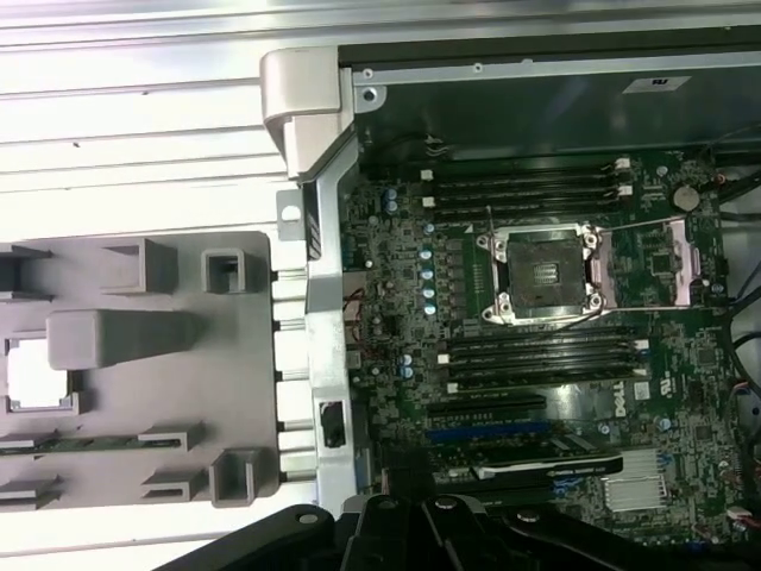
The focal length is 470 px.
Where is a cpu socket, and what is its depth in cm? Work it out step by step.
Position in the image: (548, 270)
Endpoints: (493, 277), (600, 270)
Span in the image = sqrt((600 - 493)^2 + (277 - 270)^2) = 107 px
True span: about 8.0 cm
Depth = focal length * true span / span in the image = 470 * 8.0 / 107 = 35.1 cm
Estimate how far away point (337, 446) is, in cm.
20.5
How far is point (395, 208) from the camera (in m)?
0.35
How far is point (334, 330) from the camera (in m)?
0.21
